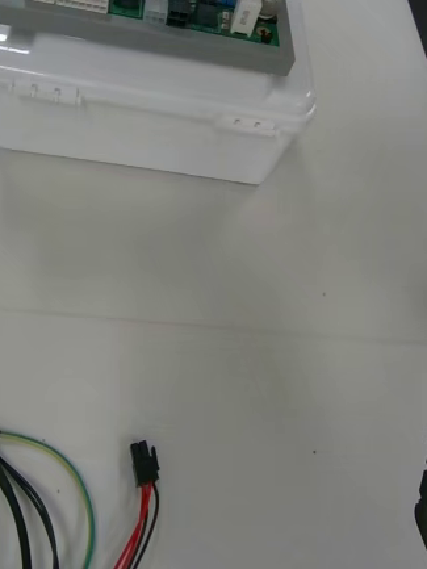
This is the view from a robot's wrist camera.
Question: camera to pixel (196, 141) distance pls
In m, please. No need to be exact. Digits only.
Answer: 0.39

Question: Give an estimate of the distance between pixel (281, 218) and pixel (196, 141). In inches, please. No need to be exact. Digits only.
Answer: 4

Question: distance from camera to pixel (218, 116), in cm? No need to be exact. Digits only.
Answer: 36

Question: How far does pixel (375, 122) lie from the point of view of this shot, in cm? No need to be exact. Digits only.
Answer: 54

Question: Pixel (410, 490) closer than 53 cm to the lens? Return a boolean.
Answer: True

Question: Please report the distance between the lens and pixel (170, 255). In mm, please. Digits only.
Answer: 408

